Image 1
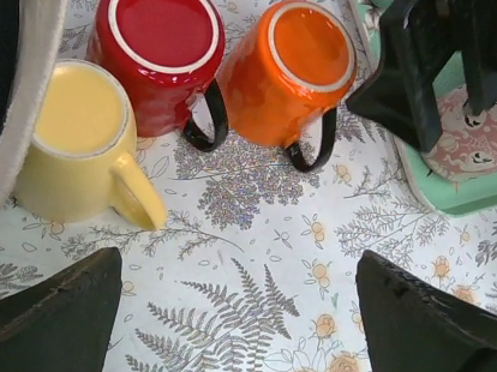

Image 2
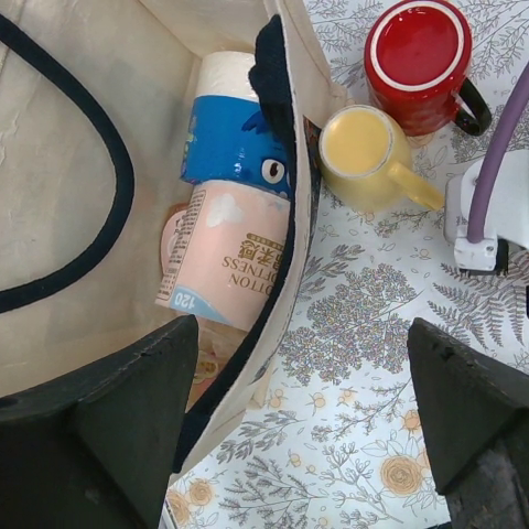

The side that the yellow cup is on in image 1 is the left.
